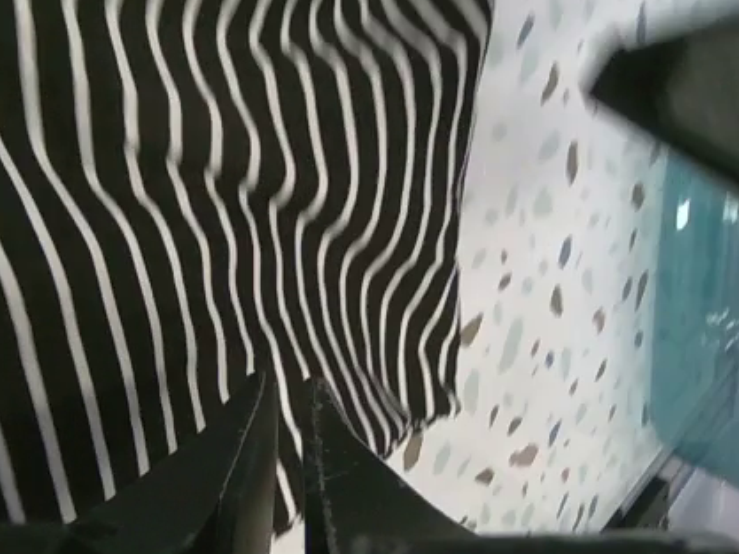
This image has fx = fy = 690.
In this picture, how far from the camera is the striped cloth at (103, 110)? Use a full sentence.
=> The striped cloth at (103, 110) appears at a camera distance of 15.2cm.
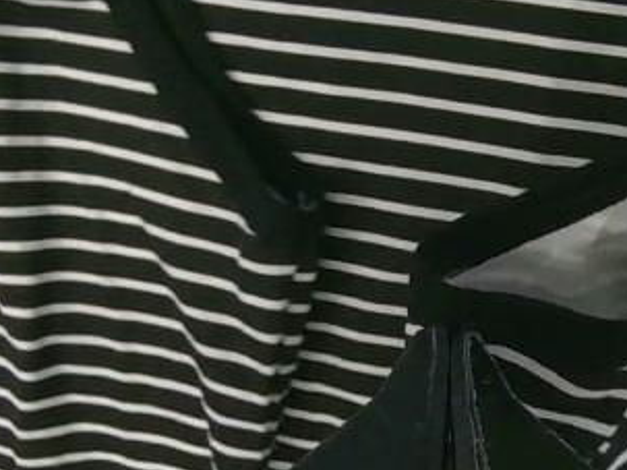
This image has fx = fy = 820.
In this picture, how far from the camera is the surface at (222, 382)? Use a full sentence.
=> The surface at (222, 382) appears at a camera distance of 23.6cm.
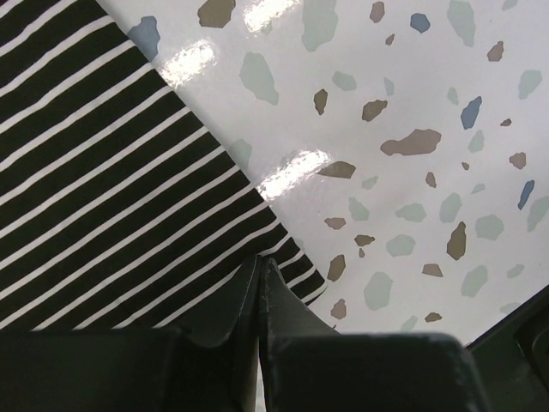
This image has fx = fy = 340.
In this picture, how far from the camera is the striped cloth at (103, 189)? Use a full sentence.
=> The striped cloth at (103, 189) appears at a camera distance of 13.1cm.
